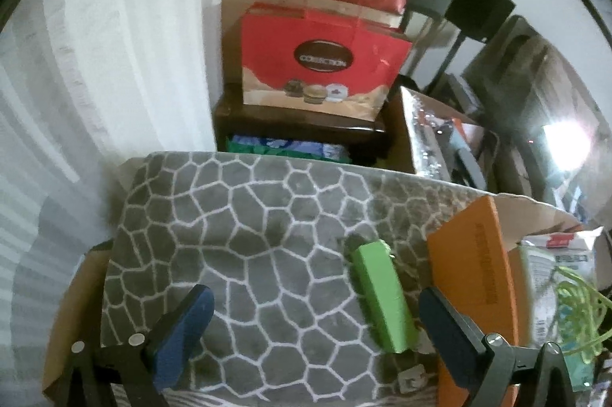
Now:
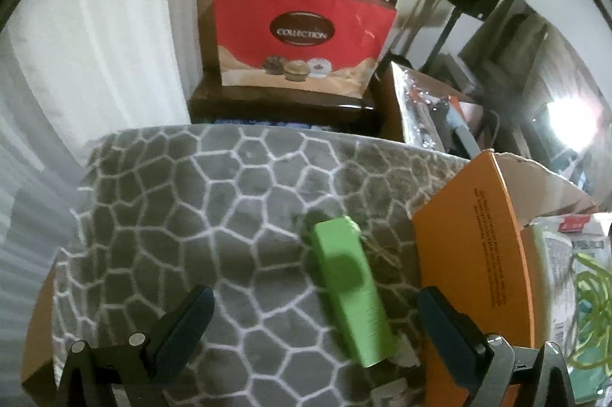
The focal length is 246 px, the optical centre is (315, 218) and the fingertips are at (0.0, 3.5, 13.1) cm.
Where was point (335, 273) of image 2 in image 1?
[375, 283]
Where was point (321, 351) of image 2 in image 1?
[361, 344]
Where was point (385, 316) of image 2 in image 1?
[409, 315]
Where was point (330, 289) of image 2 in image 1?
[368, 295]
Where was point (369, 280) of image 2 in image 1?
[399, 288]
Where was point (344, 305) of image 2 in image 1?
[382, 307]
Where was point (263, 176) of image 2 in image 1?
[311, 205]
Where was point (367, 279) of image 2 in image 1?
[396, 287]
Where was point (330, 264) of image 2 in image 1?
[371, 277]
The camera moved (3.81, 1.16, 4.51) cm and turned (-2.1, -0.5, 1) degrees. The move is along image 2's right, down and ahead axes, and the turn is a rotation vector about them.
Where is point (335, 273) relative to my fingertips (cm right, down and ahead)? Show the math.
In image 1: (375, 283)
Lens distortion: too large to triangulate
Depth ≈ 14.4 cm
Right of the camera = (x - centre x) · depth / focal length = (335 - 315) · 14.4 / 246 = 1.2 cm
Down from the camera = (y - centre y) · depth / focal length = (273 - 218) · 14.4 / 246 = 3.2 cm
From the fingertips = (right, down, depth) - fingertips = (1.2, 3.2, 14.4) - (0.0, 3.5, 13.1) = (1.2, -0.3, 1.3) cm
Between the fingers? maybe
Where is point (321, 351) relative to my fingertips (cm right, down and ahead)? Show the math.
In image 1: (361, 344)
Lens distortion: too large to triangulate
Depth ≈ 14.3 cm
Right of the camera ≈ 0.4 cm
Down from the camera ≈ 8.7 cm
From the fingertips = (right, down, depth) - fingertips = (0.4, 8.7, 14.3) - (0.0, 3.5, 13.1) = (0.4, 5.2, 1.2) cm
Between the fingers? no
